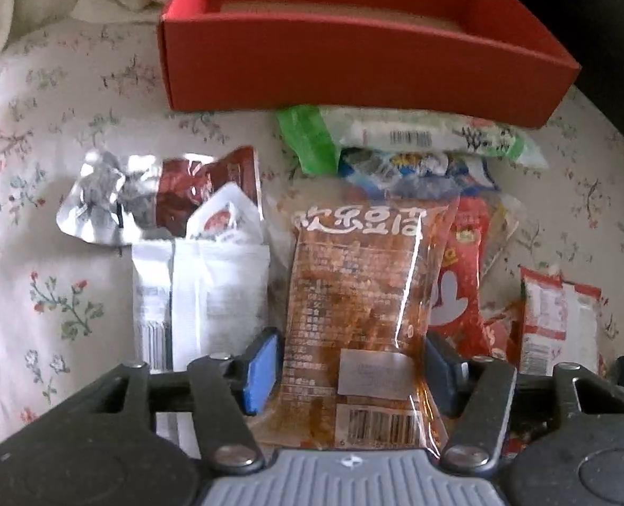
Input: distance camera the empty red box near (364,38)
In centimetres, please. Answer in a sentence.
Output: In camera coordinates, the empty red box near (364,38) has a depth of 20.1 cm.
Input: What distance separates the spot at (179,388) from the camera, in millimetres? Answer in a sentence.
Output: In camera coordinates, the spot at (179,388) has a depth of 93 mm.
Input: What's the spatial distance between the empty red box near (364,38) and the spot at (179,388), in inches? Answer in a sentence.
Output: The Euclidean distance from the empty red box near (364,38) to the spot at (179,388) measures 7.9 in.
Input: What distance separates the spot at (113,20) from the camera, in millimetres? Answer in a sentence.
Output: Seen from the camera, the spot at (113,20) lies at a depth of 288 mm.
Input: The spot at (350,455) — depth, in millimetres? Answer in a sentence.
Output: Relative to the camera, the spot at (350,455) sits at a depth of 61 mm.
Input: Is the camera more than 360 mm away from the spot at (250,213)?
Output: no
